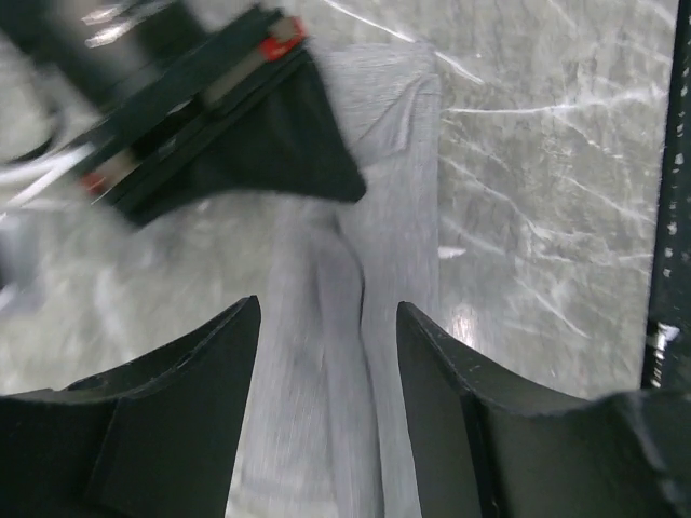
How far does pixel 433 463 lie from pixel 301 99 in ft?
0.502

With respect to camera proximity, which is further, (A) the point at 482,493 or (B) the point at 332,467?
(B) the point at 332,467

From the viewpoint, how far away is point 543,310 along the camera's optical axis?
23.3 cm

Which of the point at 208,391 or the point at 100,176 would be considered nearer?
the point at 208,391

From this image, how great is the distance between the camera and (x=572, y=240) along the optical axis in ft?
0.766

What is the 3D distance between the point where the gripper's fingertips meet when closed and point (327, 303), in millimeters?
88

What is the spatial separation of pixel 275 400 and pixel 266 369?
1.8 centimetres

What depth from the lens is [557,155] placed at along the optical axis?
0.235 meters

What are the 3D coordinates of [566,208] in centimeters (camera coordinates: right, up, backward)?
(12.4, 3.0, -23.4)

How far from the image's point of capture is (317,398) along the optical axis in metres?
0.238

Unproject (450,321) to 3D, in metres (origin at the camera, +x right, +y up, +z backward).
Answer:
(0.059, -0.033, -0.235)

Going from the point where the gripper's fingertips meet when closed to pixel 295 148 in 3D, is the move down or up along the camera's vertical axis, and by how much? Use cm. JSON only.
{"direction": "up", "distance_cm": 6.8}

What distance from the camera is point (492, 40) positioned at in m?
0.239

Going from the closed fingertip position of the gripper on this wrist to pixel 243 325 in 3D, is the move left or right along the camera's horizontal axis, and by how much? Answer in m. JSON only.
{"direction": "left", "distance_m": 0.024}

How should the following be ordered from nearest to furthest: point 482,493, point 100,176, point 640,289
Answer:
point 482,493 → point 100,176 → point 640,289

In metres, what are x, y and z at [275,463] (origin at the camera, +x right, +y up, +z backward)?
(-0.039, -0.114, -0.238)

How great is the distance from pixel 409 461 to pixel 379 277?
0.340 ft

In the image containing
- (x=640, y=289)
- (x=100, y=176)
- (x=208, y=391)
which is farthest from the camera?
(x=640, y=289)

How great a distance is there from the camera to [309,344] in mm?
239

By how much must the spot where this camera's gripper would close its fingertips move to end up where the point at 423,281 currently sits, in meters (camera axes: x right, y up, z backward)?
(0.049, 0.007, -0.078)

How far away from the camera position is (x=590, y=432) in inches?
1.53

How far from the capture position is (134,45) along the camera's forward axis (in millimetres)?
138

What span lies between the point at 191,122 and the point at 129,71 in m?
0.025

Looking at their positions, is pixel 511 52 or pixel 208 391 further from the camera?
pixel 511 52

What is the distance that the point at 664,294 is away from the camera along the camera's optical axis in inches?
9.05

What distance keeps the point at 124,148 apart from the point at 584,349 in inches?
9.46

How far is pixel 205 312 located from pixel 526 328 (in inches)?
7.12
